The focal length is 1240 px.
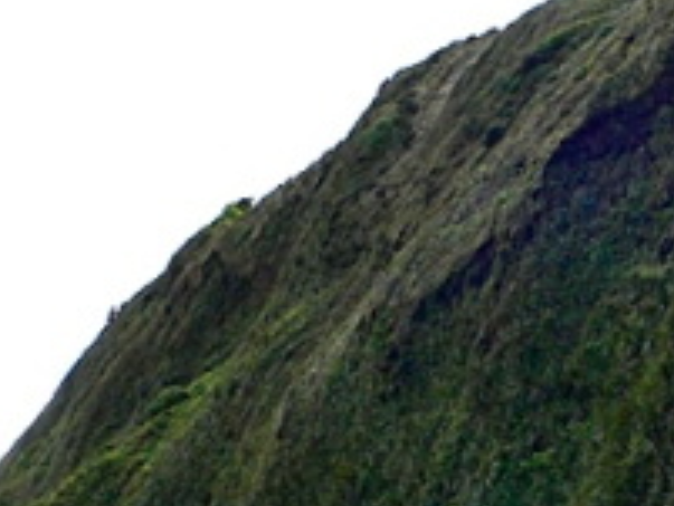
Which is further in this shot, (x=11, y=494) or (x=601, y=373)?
(x=11, y=494)

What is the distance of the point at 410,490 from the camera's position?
3522 centimetres

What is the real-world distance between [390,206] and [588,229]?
19.2 meters

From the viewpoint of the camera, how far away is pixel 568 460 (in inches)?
1198

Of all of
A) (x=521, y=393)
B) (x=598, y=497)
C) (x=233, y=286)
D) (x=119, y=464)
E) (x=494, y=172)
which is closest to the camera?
(x=598, y=497)

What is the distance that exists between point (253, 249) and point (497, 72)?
51.8 feet

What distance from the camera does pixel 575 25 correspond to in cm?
5587

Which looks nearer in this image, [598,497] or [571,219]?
[598,497]

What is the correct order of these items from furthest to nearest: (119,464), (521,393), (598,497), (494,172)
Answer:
1. (119,464)
2. (494,172)
3. (521,393)
4. (598,497)

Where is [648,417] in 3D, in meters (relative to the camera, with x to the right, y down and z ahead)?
(7.09, 3.73, 27.65)

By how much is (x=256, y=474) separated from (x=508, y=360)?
1151 cm

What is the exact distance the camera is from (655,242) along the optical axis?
111ft

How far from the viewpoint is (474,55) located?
65440mm

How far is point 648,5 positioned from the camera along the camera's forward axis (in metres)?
47.5

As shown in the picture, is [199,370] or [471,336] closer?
[471,336]

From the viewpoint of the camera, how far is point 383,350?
134ft

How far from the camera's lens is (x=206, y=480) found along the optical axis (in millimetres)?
46684

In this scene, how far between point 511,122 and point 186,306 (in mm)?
22515

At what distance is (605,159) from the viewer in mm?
39181

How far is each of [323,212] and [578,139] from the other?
72.4 ft

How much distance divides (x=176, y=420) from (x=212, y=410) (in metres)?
5.59

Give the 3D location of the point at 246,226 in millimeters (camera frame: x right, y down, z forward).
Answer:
(-4584, -1348, 68966)

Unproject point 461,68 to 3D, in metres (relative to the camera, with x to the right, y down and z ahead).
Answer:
(6.52, -9.54, 65.51)
